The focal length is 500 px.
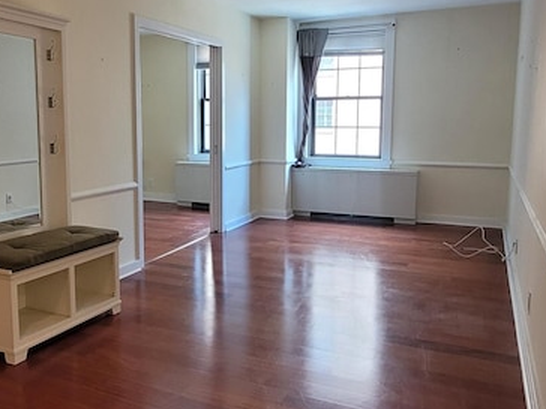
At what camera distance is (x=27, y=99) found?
3.13 metres

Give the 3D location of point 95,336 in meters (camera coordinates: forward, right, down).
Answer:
(3.07, -1.11, 0.81)

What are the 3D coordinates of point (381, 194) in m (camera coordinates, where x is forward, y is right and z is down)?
(6.53, 1.36, -0.15)

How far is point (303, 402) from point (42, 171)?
2226 millimetres

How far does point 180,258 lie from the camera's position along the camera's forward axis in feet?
15.8

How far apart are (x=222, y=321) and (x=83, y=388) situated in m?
1.07

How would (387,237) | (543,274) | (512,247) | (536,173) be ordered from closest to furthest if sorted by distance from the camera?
(543,274) → (536,173) → (512,247) → (387,237)

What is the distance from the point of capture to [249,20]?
20.3 ft

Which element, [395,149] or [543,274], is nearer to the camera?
[543,274]

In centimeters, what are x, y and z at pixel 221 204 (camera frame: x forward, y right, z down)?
(590, -62, -1)

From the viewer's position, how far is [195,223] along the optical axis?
644cm

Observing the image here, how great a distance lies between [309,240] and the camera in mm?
5648

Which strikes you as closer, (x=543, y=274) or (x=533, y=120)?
(x=543, y=274)

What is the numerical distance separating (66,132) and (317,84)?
4.17 metres

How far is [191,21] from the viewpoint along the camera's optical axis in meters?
4.86

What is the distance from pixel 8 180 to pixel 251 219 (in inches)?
154

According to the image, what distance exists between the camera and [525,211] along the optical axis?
3429mm

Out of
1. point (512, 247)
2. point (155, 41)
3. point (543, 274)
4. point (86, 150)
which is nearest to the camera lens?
point (543, 274)

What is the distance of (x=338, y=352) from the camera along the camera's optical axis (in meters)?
2.94

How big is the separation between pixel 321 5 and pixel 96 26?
9.54ft

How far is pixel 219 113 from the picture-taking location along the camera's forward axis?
5692mm

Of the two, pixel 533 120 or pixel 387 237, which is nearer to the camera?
pixel 533 120

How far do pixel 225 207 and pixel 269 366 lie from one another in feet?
11.1
